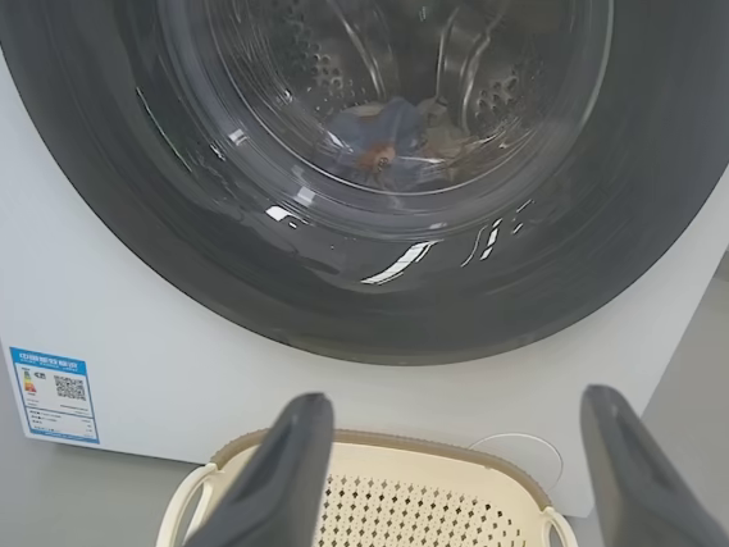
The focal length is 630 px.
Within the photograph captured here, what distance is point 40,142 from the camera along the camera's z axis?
0.475 m

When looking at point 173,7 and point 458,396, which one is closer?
point 173,7

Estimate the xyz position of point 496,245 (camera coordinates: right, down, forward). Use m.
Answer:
(0.095, -0.020, 0.444)

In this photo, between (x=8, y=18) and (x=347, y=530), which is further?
(x=347, y=530)

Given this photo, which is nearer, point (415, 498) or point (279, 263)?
point (279, 263)

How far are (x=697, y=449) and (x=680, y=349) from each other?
25.3 cm

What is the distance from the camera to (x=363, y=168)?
503mm

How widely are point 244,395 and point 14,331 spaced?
7.69 inches

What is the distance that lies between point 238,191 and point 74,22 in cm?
14.0

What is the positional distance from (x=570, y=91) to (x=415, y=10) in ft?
0.414

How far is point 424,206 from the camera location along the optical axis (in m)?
0.492

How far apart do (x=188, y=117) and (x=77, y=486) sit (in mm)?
388

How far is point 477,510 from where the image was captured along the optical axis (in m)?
0.545

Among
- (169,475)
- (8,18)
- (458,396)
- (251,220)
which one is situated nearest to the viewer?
(8,18)

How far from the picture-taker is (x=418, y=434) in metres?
0.581

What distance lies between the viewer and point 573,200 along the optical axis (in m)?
0.413

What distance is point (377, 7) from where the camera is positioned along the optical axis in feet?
1.492

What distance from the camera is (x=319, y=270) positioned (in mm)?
470

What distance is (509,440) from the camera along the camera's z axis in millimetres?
573

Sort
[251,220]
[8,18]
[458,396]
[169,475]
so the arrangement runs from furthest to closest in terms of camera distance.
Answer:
[169,475]
[458,396]
[251,220]
[8,18]

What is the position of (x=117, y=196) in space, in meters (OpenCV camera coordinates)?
(-0.164, -0.051, 0.454)

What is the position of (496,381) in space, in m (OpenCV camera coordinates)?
(0.116, 0.097, 0.538)

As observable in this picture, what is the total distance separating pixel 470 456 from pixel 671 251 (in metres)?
0.242
